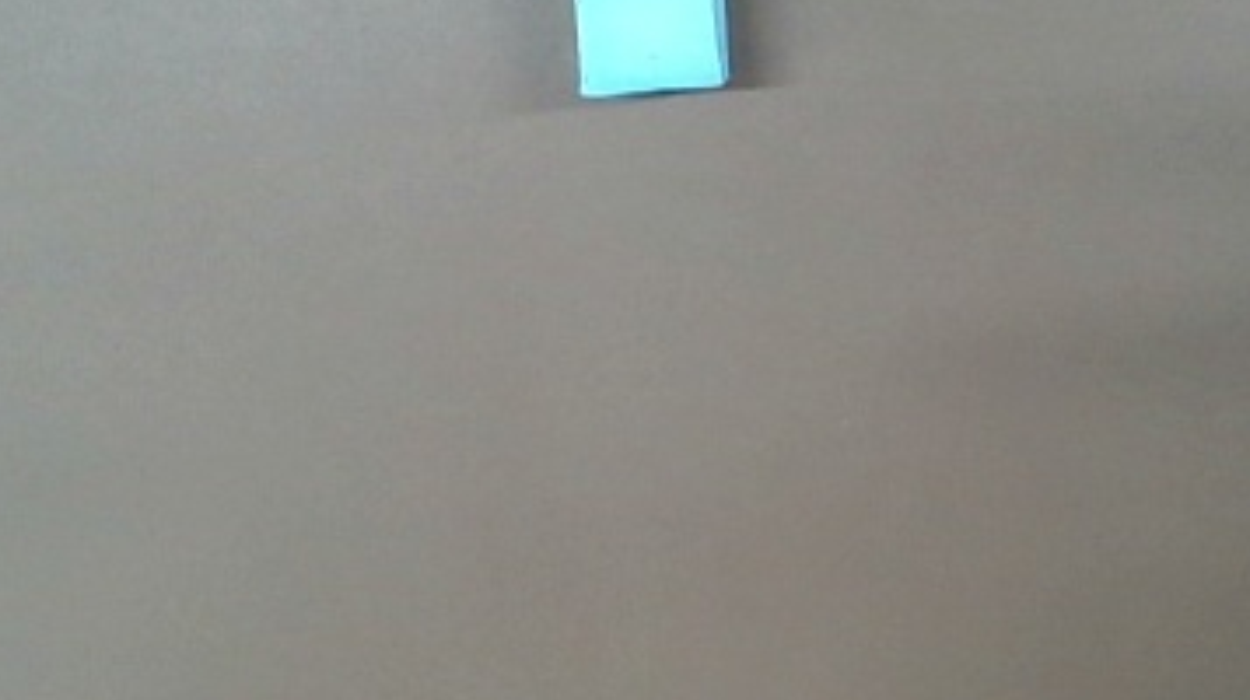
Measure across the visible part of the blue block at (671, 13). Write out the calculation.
Actual size ≈ 6.0 cm
Edge pixels: (577, 20), (723, 10)
Apparent size = √((723 - 577)² + (20 - 10)²) = 146 px
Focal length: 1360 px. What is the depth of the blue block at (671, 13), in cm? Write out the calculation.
Distance from the camera = focal length · actual size / apparent size = 1360 · 6.0 / 146 = 55.9 cm
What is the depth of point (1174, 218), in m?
0.611
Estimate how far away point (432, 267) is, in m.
0.638
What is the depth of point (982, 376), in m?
0.633
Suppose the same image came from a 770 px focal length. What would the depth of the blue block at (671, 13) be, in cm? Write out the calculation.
Distance from the camera = focal length · actual size / apparent size = 770 · 6.0 / 146 = 31.6 cm
